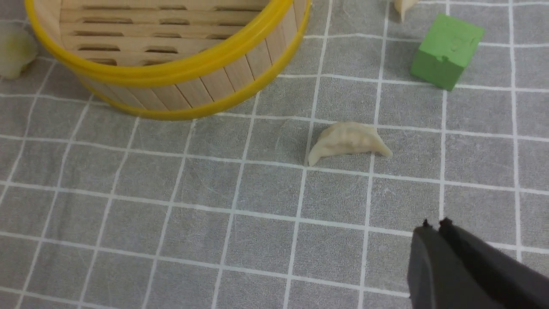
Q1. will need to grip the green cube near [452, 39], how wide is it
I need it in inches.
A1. 1.3

